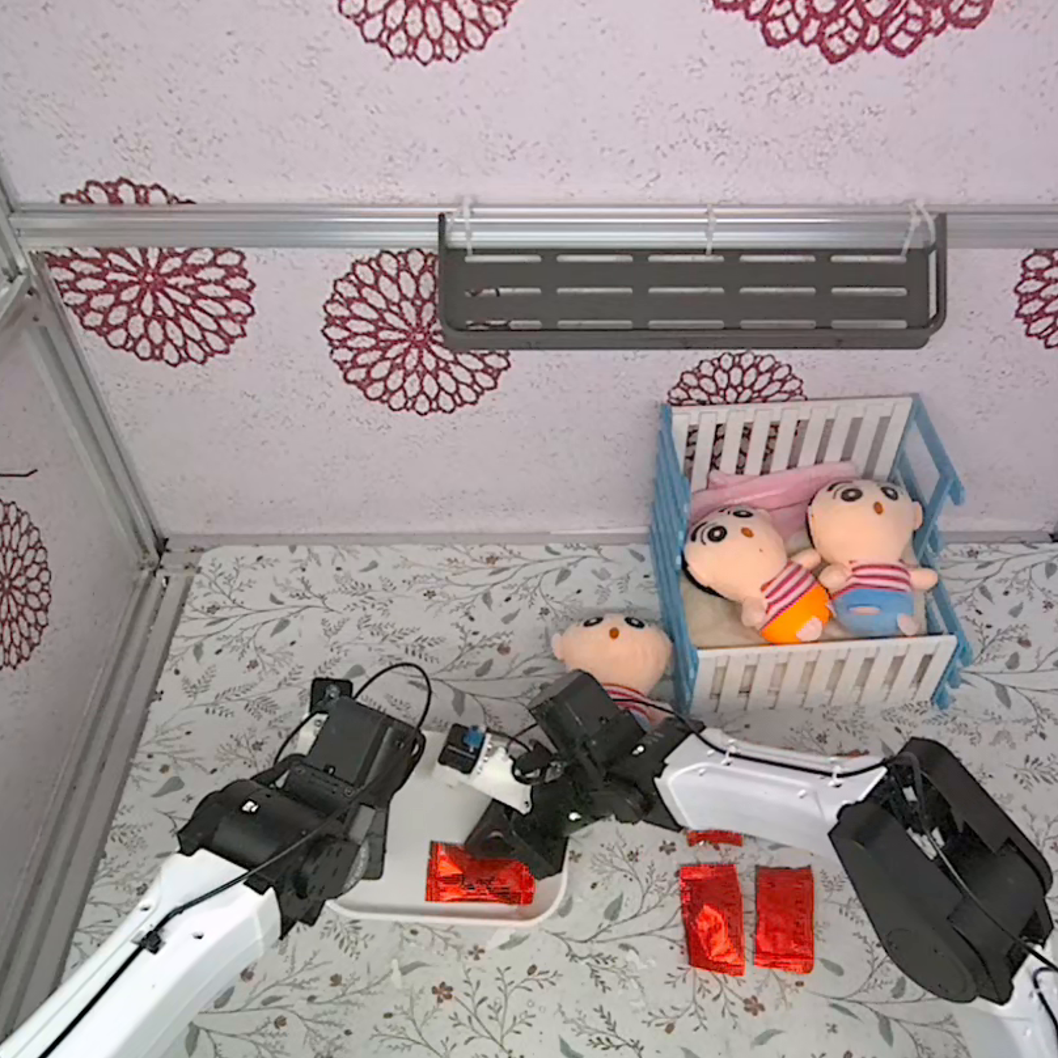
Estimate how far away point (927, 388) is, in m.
1.130
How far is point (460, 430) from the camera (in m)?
1.165
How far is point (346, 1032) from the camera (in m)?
0.857
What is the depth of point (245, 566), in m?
1.219
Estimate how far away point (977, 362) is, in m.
1.104
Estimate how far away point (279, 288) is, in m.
1.018
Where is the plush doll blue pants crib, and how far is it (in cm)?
(868, 527), 102.7 cm
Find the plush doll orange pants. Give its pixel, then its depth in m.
(733, 553), 1.041 m
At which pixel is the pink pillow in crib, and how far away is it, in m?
(782, 494), 1.136 m
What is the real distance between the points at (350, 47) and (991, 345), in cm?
73.2
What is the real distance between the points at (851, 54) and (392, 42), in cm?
40.1
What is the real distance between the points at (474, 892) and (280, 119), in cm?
72.8
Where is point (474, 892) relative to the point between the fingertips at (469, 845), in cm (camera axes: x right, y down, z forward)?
0.7, 4.0, -1.8
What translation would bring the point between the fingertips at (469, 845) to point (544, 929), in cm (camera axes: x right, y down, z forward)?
7.1, 7.6, -1.2
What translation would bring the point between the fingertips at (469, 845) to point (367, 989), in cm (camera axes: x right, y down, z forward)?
-8.8, 12.1, -4.1
